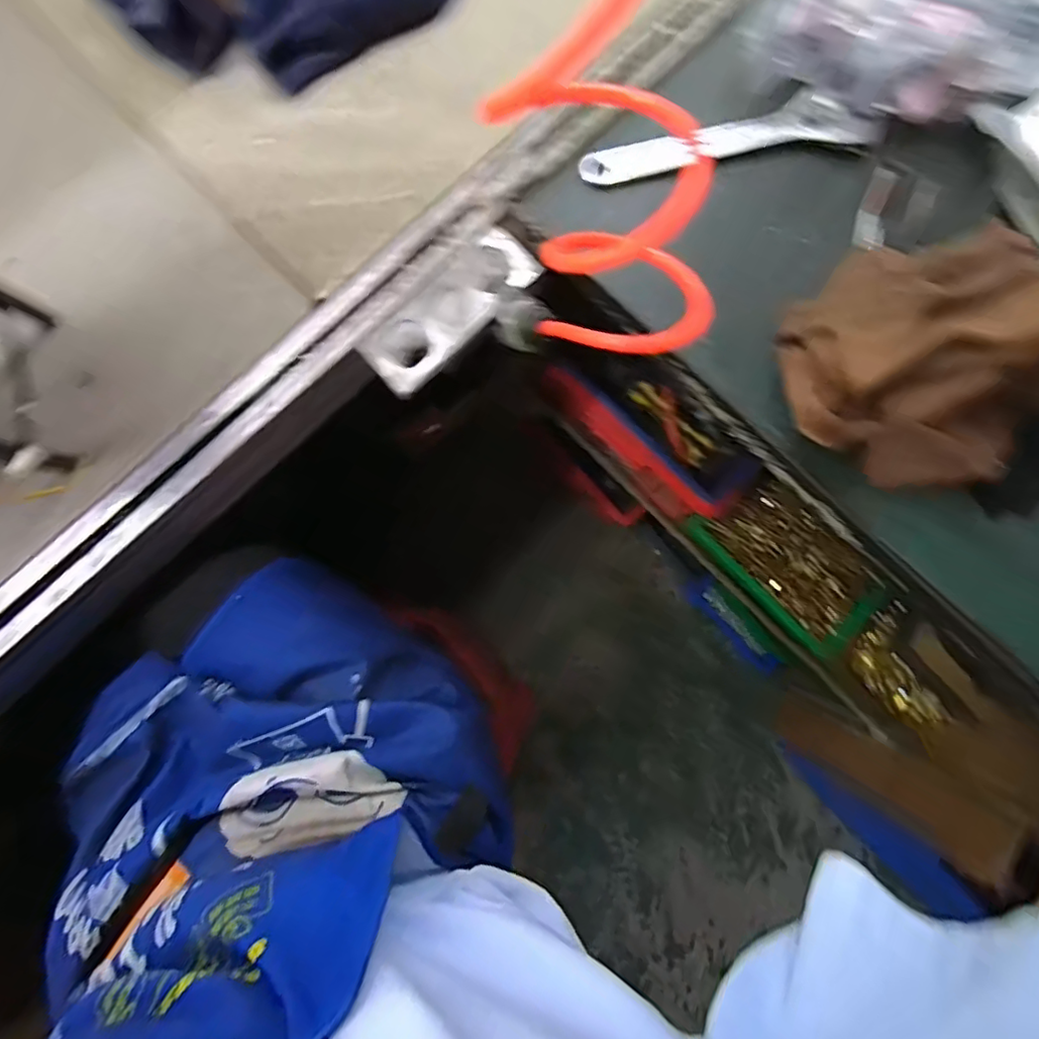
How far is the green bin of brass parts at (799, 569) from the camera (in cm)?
77.9
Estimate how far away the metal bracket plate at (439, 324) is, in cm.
46.3
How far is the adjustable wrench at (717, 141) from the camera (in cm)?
47.2
